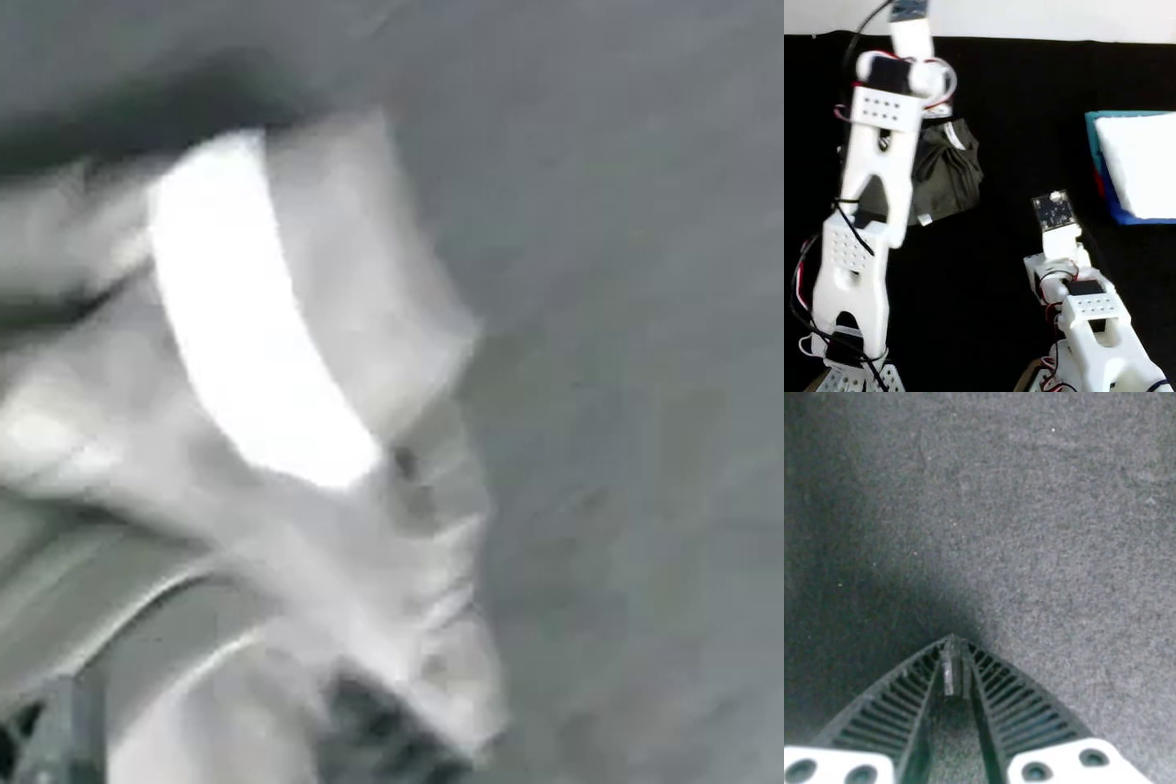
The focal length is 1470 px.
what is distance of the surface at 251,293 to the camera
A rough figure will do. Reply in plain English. The photo places the surface at 251,293 at a depth of 21 cm.
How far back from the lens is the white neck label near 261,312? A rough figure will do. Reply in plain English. The camera is separated from the white neck label near 261,312 by 21 cm.
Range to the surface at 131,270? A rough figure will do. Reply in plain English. In camera coordinates, the surface at 131,270 has a depth of 21 cm.
